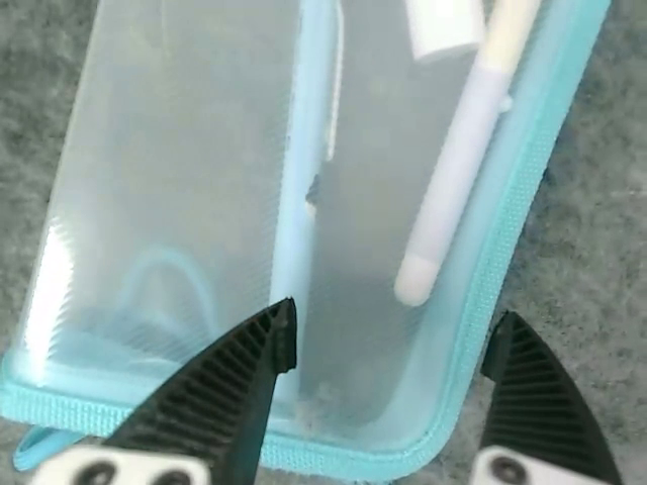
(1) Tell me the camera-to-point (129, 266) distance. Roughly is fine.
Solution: Roughly 143 millimetres
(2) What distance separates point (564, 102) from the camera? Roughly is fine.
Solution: Roughly 140 millimetres
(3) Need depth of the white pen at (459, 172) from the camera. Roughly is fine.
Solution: Roughly 144 millimetres
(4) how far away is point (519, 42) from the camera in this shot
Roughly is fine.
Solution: Roughly 139 millimetres
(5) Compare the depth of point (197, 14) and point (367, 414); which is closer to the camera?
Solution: Point (197, 14)
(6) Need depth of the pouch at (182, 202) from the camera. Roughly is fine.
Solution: Roughly 141 millimetres
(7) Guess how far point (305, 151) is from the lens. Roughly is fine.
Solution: Roughly 140 millimetres
